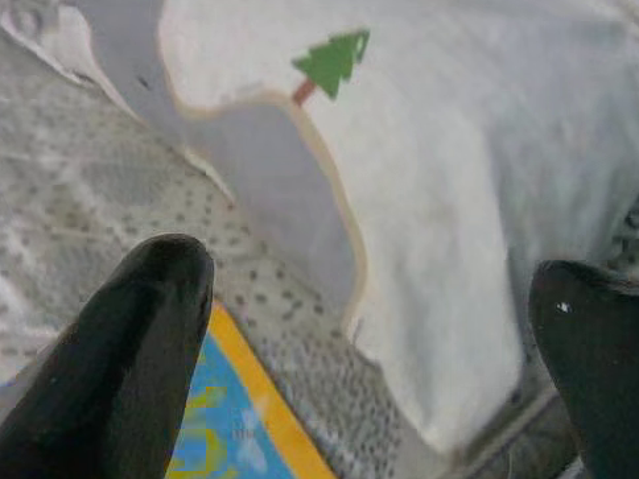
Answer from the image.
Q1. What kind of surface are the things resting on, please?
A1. A grey patterned fabric with dark spots

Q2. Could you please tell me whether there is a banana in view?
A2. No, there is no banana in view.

Q3. What's the depth to the white pillow at (x=465, y=120)? A rough figure will do.
A3. roughly 11 inches

Q4. Answer this for the image: the spot at pixel (x=283, y=173) closer to the camera than the spot at pixel (x=490, y=209)?
A4. no

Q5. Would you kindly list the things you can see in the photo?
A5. I can see a white and grey fabric item with a green tree on it, part of a blue and yellow item, a grey spotted fabric, and two dark gripper fingers.

Q6. Of the spot at pixel (x=297, y=426) and the spot at pixel (x=144, y=122), which sits deeper in the scene?
A6. the spot at pixel (x=144, y=122)

